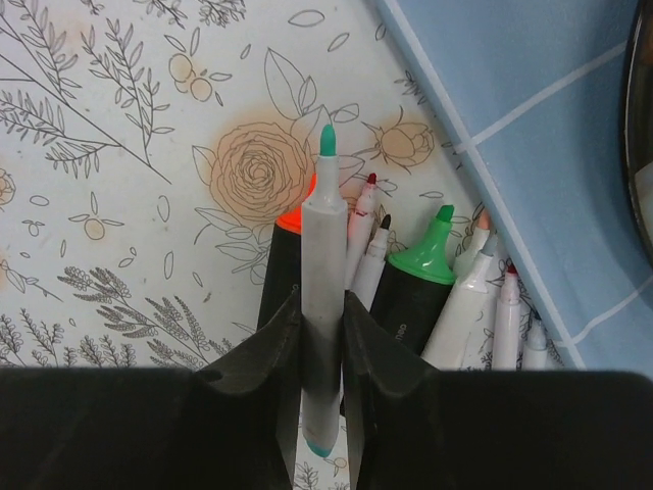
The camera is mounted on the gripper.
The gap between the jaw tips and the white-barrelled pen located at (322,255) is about 47 mm.
